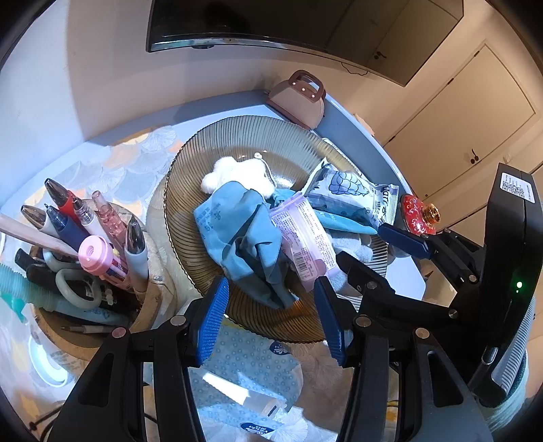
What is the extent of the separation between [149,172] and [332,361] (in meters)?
0.337

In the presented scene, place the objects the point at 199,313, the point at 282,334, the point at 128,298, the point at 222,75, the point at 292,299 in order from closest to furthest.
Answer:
the point at 199,313, the point at 128,298, the point at 282,334, the point at 292,299, the point at 222,75

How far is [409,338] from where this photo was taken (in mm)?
62

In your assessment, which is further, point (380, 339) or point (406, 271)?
point (406, 271)

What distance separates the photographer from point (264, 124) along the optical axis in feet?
0.855

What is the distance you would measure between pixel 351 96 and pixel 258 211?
827 millimetres

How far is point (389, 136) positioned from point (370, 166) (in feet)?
7.091

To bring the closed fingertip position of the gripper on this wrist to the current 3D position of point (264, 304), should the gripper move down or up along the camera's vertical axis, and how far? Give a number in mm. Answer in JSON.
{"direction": "down", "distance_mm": 43}

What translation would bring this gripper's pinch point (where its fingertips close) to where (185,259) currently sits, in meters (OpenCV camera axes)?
(-0.066, -0.009, 0.022)

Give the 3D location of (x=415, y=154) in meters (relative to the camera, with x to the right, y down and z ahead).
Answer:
(1.639, -0.809, 1.813)

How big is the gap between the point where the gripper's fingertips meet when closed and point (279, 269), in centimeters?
6.7

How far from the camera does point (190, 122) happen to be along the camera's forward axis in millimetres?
298

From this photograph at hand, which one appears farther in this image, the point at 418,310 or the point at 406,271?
the point at 406,271

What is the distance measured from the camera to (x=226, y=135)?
234mm

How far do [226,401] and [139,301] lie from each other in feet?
0.321

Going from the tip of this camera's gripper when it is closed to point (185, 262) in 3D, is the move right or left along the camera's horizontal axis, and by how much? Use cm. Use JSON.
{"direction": "left", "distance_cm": 6.4}

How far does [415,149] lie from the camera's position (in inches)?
70.05

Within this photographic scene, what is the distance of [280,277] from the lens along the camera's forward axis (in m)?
0.199

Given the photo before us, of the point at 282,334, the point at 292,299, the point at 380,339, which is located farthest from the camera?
the point at 292,299

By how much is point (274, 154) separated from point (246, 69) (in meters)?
0.209

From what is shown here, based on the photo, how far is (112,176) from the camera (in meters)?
0.213

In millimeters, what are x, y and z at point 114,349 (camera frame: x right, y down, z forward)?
(-58, 46, 52)

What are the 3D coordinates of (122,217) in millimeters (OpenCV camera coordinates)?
(-82, -5, 95)

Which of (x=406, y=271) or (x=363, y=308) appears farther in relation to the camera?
(x=406, y=271)

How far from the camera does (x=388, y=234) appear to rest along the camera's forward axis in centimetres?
17.4

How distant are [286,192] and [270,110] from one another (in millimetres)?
230

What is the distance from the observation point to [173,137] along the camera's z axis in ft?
0.896
